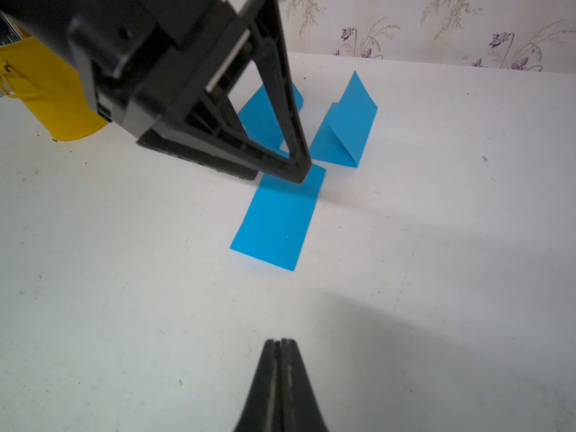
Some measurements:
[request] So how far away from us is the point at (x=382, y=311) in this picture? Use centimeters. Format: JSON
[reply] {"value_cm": 18.6}
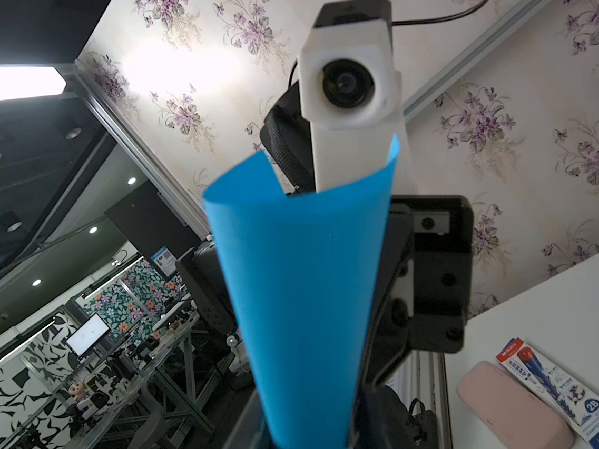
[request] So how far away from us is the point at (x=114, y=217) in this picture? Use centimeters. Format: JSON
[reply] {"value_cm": 89.2}
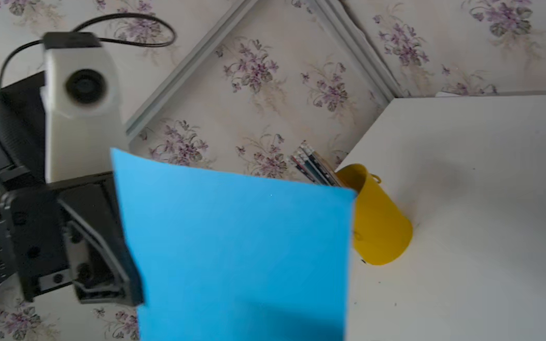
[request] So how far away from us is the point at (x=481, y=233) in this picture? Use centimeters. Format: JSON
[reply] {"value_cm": 45.7}
